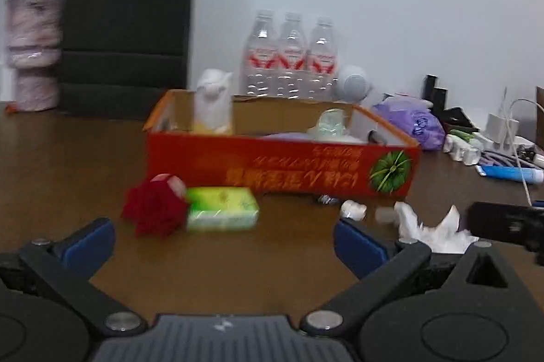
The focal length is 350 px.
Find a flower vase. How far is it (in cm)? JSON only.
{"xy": [35, 53], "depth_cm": 58.3}
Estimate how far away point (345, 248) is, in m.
0.121
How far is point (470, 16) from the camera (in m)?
0.673
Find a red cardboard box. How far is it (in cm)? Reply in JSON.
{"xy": [272, 166], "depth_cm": 36.3}
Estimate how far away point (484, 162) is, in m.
0.509
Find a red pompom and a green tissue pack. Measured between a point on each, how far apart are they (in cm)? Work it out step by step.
Red pompom: at (155, 207), depth ≈ 29.1 cm
Green tissue pack: at (222, 208), depth ≈ 31.1 cm
Difference across the image ≈ 5.9 cm
Depth difference = 31.1 - 29.1 = 2.0 cm
Straight-line distance = √(difference across the image² + depth difference²) = √(5.9² + 2.0²) = 6.2 cm
